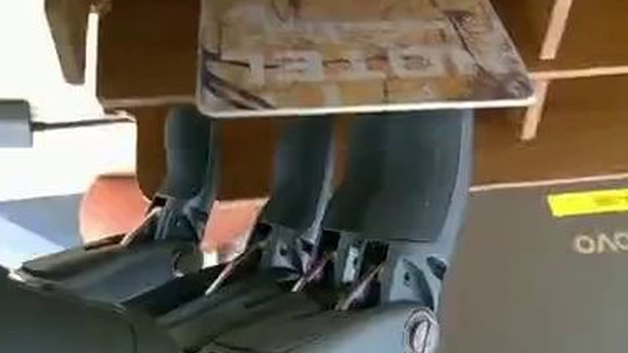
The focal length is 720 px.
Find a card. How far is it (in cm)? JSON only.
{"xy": [362, 45], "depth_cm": 12.0}
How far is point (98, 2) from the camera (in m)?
0.153
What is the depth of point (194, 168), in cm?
16.8
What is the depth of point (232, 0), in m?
0.128
